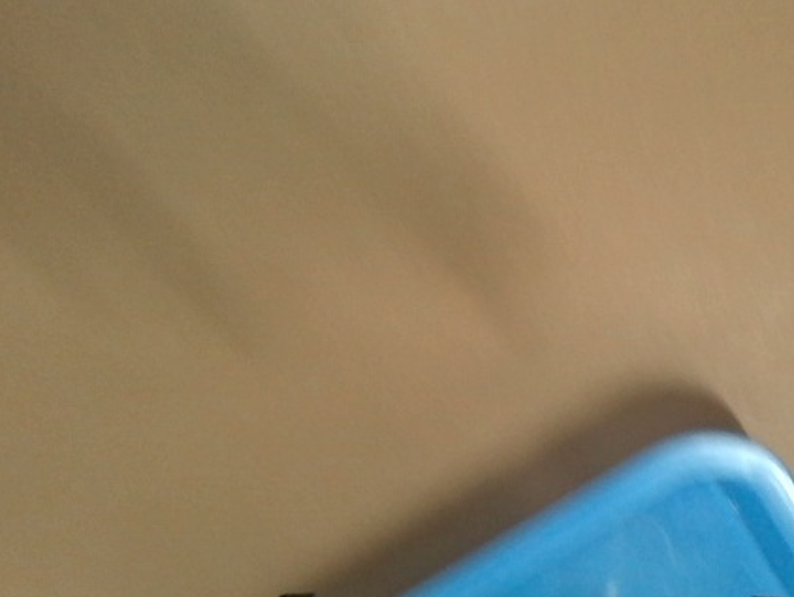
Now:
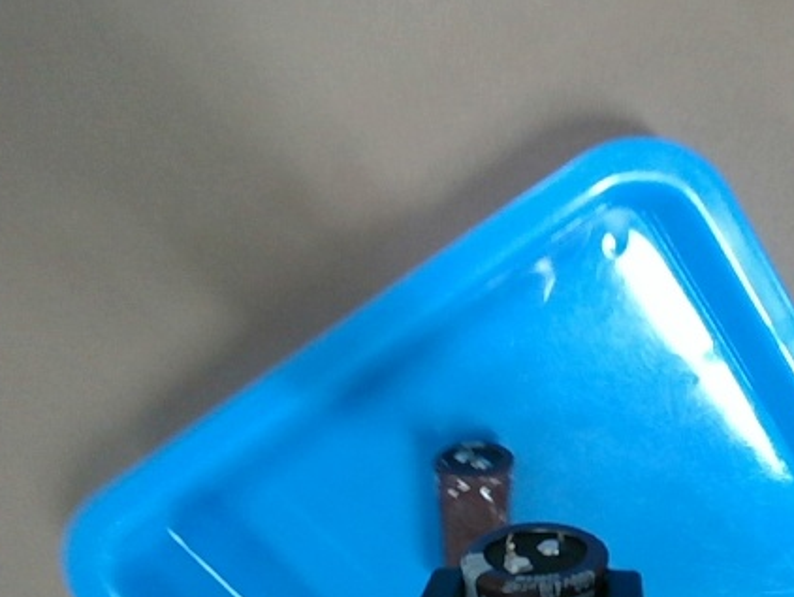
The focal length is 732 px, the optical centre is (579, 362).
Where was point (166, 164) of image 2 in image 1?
[288, 437]
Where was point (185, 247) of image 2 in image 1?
[300, 502]
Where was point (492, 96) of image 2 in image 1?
[577, 381]
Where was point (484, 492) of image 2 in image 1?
out of view
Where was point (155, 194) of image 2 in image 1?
[277, 461]
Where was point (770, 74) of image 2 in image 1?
out of view
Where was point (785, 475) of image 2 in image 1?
out of view
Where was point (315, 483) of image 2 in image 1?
out of view
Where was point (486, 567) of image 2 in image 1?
out of view
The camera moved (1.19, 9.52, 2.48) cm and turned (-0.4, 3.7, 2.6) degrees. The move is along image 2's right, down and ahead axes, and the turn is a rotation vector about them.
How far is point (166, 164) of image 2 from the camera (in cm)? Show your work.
Same point in image 1: (288, 437)
Lens distortion: small
With the camera's turn undone = (288, 437) rotated by (0.4, -3.7, -2.6) degrees = (236, 448)
Disparity in y = 448 - 164 = 284 px
Pixels from centre = 448 - 362 = 86 px
Depth = (focal length * move down - pixels from centre * move ahead) / disparity = (732 * 9.52 - 86 * 2.48) / 284 = (6968.64 - 213.28) / 284 = 6755.36 / 284 = 23.8 cm
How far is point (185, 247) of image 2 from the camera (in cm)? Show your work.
Same point in image 1: (300, 502)
Lens distortion: small
With the camera's turn undone = (300, 502) rotated by (0.4, -3.7, -2.6) degrees = (252, 514)
Disparity in y = 514 - 247 = 267 px
Pixels from centre = 514 - 362 = 152 px
Depth = (focal length * move down - pixels from centre * move ahead) / disparity = (732 * 9.52 - 152 * 2.48) / 267 = (6968.64 - 376.96) / 267 = 6591.68 / 267 = 24.7 cm
